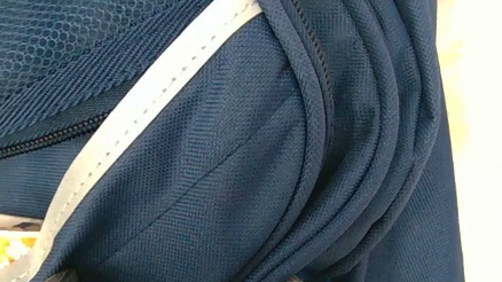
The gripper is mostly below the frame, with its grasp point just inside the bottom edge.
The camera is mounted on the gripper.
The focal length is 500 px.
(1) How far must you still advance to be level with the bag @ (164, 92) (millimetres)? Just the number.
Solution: 14
